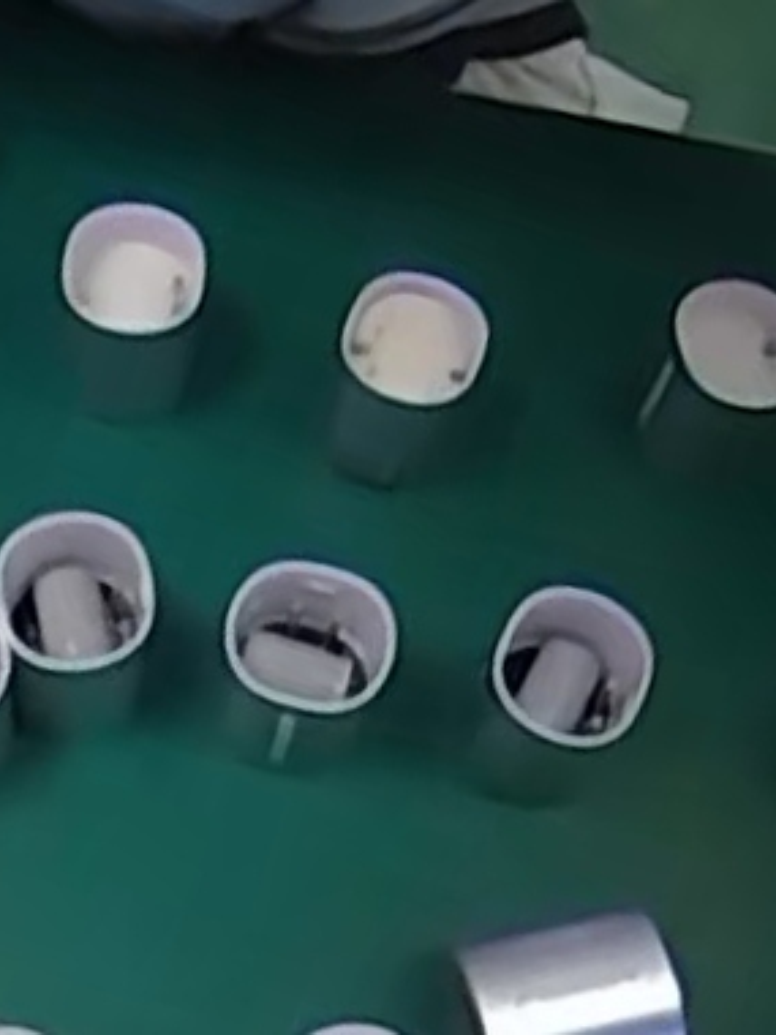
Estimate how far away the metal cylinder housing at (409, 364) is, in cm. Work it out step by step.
Edges: (399, 270), (399, 482)
True span ≈ 4.4 cm
Apparent span = 482 − 270 = 212 px
Focal length ≈ 1740 px
Depth = focal length × true span ÷ apparent span = 1740 × 4.4 ÷ 212 = 36.1 cm
